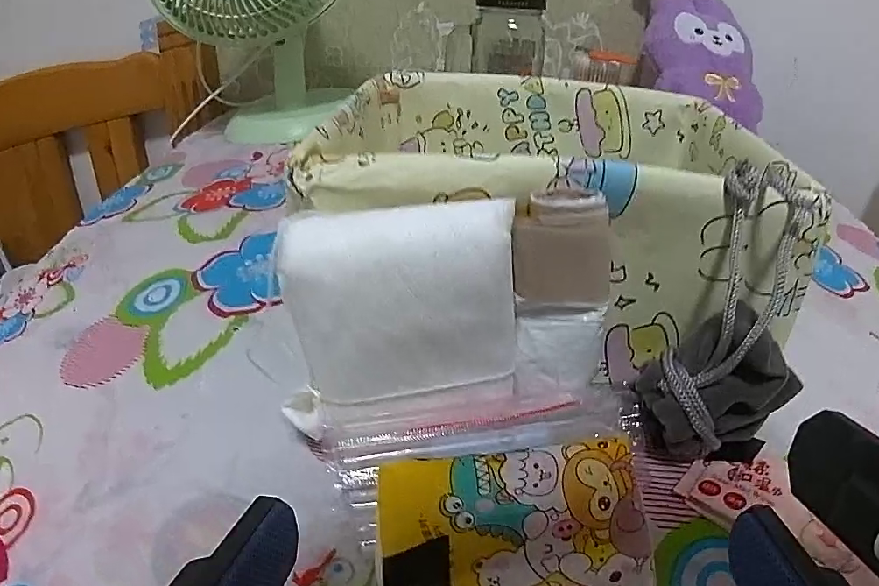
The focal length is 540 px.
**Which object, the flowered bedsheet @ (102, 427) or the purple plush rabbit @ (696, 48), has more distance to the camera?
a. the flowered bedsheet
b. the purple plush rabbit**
b

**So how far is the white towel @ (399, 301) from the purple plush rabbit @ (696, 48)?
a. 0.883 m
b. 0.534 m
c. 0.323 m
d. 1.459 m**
b

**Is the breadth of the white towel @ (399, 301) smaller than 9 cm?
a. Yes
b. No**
a

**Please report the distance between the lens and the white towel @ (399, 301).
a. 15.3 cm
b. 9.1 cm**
a

